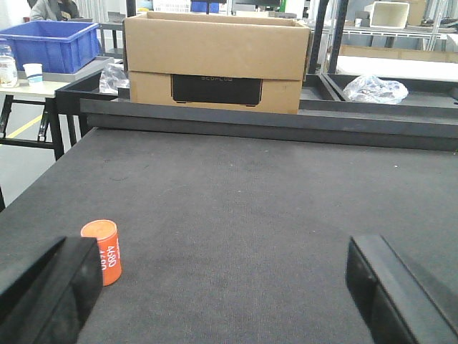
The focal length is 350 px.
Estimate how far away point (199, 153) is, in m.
0.85
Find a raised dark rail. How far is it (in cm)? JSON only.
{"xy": [271, 125], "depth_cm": 92.8}
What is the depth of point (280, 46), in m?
0.89
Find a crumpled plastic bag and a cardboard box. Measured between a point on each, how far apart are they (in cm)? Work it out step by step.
Crumpled plastic bag: at (374, 89), depth ≈ 118.5 cm
Cardboard box: at (215, 63), depth ≈ 91.4 cm
Offset in the image plane ≈ 52.6 cm
Depth offset = 118.5 - 91.4 = 27.1 cm
Distance = √(offset in the image plane² + depth offset²) = √(52.6² + 27.1²) = 59.2 cm
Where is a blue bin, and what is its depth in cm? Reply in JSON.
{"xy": [51, 45], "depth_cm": 153.7}
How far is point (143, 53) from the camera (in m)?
0.92
